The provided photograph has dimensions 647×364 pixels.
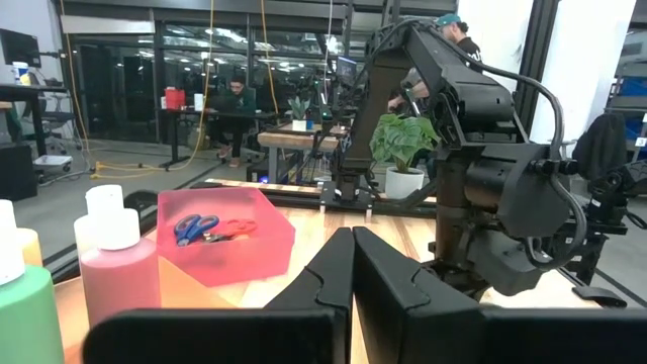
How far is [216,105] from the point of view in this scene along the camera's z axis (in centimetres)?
375.9

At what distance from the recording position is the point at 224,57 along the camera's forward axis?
4285mm

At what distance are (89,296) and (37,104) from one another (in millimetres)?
4442

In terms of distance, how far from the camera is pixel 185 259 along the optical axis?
0.41 m

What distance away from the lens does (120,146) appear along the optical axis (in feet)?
15.13

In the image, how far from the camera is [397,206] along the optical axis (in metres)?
0.77

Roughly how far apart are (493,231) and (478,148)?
0.08 meters

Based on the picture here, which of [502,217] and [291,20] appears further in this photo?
[291,20]

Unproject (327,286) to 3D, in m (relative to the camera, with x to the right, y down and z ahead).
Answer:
(0.000, 0.020, 0.065)

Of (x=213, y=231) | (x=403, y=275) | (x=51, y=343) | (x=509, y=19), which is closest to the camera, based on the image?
(x=403, y=275)

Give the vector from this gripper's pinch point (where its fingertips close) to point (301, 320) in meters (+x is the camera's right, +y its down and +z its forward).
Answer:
(-0.013, -0.005, -0.075)

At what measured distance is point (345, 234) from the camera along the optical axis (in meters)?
0.10

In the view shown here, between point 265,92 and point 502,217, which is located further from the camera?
point 265,92

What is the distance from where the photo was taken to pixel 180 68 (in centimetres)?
431.6

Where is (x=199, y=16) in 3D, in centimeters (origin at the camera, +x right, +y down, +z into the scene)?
(-163.0, -218.4, 420.9)

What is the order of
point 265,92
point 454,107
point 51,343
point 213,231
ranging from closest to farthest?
point 51,343
point 454,107
point 213,231
point 265,92

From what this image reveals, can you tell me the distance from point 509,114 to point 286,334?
0.36 meters

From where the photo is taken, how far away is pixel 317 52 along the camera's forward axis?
14.348 feet

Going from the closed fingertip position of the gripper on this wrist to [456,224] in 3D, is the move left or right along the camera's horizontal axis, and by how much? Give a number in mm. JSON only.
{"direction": "right", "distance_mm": 123}

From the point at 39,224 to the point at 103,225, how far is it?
10.134ft

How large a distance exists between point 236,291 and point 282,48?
4355 mm

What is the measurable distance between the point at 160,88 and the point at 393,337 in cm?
503.9

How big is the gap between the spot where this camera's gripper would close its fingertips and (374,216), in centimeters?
65.1

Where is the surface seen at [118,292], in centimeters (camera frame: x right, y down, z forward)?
(-15.0, 7.8, 23.5)

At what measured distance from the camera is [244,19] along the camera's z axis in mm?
4264

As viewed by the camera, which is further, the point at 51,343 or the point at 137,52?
the point at 137,52

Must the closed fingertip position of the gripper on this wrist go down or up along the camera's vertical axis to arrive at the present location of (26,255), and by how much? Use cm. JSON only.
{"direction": "down", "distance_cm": 3.2}
